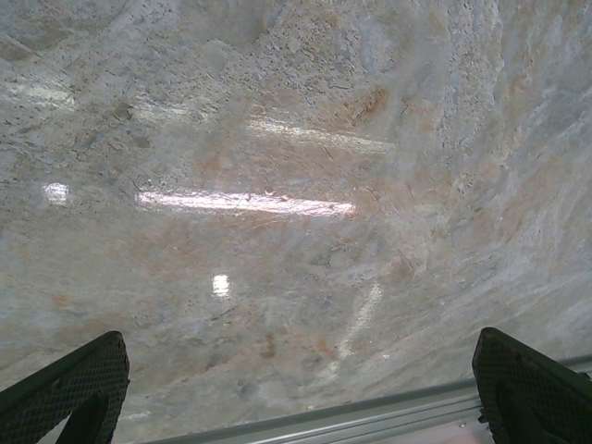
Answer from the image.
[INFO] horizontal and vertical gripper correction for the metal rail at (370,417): Right: 0.079 metres, down: 0.291 metres.
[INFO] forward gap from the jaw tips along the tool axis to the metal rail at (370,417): 0.186 metres.
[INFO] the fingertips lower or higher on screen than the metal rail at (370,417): Higher.
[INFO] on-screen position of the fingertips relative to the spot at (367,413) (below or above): Above.
